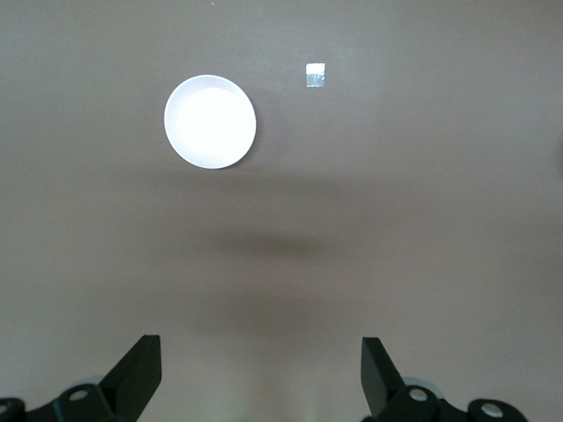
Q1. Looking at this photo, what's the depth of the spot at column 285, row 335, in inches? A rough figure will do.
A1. 23 inches.

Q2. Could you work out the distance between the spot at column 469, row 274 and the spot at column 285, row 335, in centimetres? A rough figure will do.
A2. 33 centimetres.

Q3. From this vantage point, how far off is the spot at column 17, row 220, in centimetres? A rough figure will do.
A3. 53 centimetres.

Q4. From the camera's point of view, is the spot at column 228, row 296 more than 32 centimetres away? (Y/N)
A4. Y.

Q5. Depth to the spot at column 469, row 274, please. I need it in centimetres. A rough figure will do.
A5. 56 centimetres.

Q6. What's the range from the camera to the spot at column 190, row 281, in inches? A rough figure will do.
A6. 22 inches.

